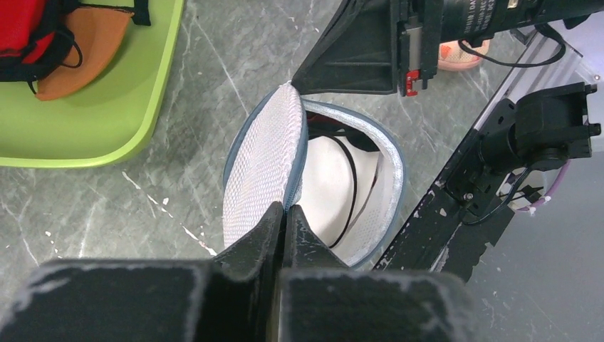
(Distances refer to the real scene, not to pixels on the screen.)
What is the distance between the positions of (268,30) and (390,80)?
295 millimetres

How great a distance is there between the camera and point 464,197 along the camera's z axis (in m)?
0.435

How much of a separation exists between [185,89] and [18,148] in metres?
0.200

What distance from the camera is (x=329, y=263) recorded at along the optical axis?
0.254ft

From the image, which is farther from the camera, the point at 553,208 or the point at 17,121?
the point at 553,208

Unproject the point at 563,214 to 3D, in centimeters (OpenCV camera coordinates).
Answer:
(40.5, 6.3, 46.9)

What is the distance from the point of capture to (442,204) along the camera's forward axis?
17.23 inches

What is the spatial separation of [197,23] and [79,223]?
0.995 feet

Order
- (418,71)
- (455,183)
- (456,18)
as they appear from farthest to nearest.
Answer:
(455,183) → (418,71) → (456,18)

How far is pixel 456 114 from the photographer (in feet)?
1.567

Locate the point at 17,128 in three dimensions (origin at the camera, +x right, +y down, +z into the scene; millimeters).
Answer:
(-334, -52, 358)

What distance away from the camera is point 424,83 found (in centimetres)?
20.5

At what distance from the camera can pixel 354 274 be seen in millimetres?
34

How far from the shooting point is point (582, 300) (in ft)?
1.450

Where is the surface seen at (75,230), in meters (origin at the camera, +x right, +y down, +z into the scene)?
(-0.258, 0.066, 0.348)

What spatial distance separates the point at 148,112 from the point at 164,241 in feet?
0.497

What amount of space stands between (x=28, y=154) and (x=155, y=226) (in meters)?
0.165

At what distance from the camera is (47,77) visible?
354mm

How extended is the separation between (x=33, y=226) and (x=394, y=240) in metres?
0.433

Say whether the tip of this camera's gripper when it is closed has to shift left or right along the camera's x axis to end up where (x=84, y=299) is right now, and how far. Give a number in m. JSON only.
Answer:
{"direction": "left", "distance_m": 0.016}

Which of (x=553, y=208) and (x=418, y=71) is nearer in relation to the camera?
(x=418, y=71)

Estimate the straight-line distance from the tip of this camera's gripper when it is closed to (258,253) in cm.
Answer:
6.5

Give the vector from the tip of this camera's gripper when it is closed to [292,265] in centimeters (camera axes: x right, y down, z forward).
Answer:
(0.4, 0.5, -7.4)

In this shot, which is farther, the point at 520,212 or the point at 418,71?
the point at 520,212

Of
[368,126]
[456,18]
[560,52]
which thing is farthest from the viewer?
[560,52]

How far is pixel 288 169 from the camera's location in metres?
0.161

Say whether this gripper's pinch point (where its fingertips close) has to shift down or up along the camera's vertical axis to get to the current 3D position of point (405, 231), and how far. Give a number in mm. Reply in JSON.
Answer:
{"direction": "down", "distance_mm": 62}
